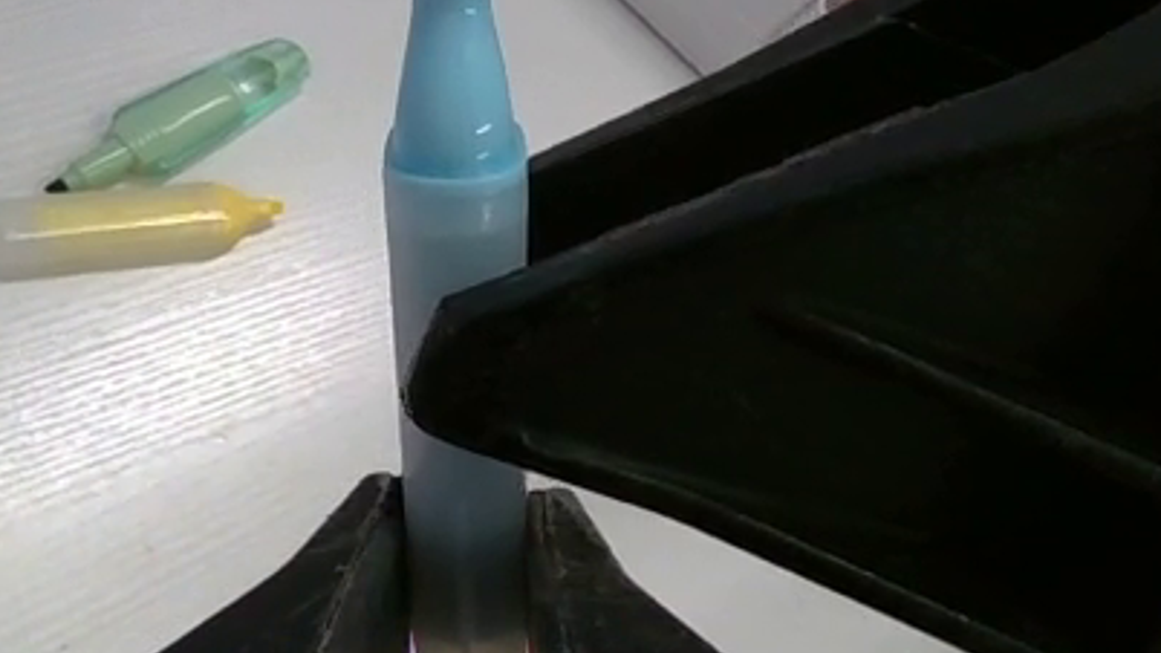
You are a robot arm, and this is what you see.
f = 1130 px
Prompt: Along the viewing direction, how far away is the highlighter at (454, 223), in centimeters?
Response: Roughly 10.9 cm

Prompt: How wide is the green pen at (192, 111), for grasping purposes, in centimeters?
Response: Roughly 2.9 cm

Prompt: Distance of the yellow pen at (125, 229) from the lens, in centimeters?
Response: Roughly 37.8 cm

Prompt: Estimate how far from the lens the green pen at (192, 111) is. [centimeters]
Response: Roughly 40.6 cm

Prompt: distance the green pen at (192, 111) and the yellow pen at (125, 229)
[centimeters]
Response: Roughly 5.6 cm

